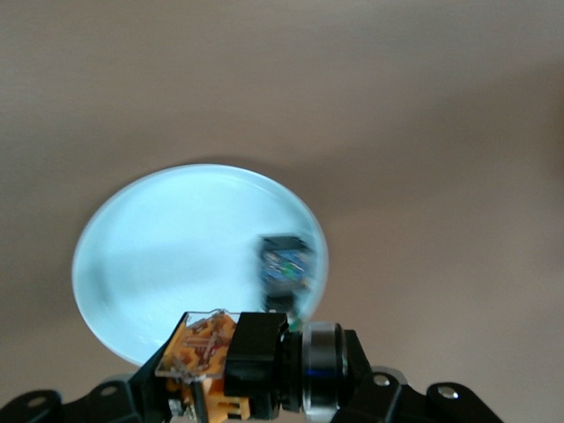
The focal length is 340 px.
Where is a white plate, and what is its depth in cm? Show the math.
Location: (169, 248)
Endpoints: (73, 288), (317, 222)
Apparent span = sqrt((317 - 73)^2 + (288 - 222)^2) = 253 px
True span ≈ 17.9 cm
Distance from the camera = focal length * true span / apparent span = 340 * 17.9 / 253 = 24.1 cm
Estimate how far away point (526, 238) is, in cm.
36.2
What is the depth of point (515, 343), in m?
0.436
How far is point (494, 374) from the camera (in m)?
0.452
